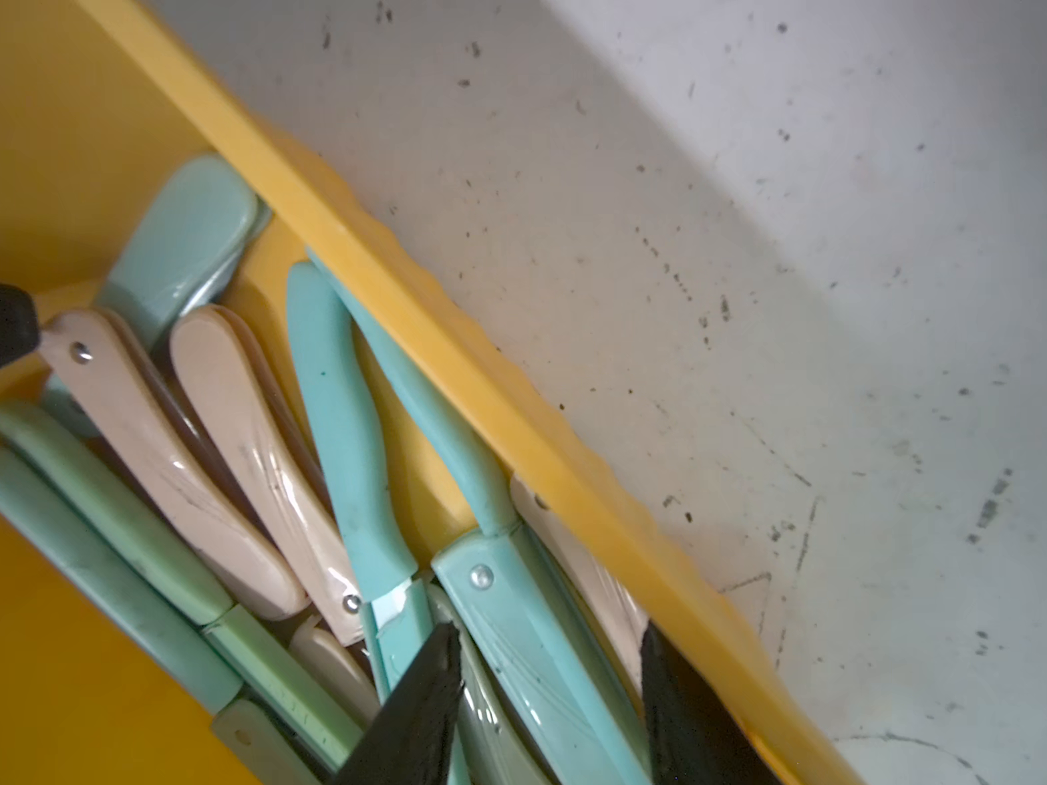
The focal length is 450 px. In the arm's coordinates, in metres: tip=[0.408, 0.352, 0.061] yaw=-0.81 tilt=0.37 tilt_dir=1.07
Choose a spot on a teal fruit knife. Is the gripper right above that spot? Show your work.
Teal fruit knife: pixel (498, 590)
Spot straight below the gripper: (558, 584)
Gap right in the image ≈ -0.017 m
Gap up in the image ≈ -0.003 m
Image right, in the arm's axes = (cos(yaw), sin(yaw)) = (cos(-0.81), sin(-0.81)) = (0.689, -0.724)
Image up, in the arm's axes = (-sin(yaw), cos(yaw)) = (0.724, 0.689)
Move = gap right × image right + gap up × image up = -0.017 × (0.689, -0.724) + (-0.003) × (0.724, 0.689) = (-0.014, 0.010) m
New position = tip + move = (0.408, 0.352) + (-0.014, 0.010) = (0.394, 0.362) m
Distance to move = √((-0.014)² + 0.010²) = 0.017 m
Lined up (within 0.02 m)? 0.017 < 0.02, so yes
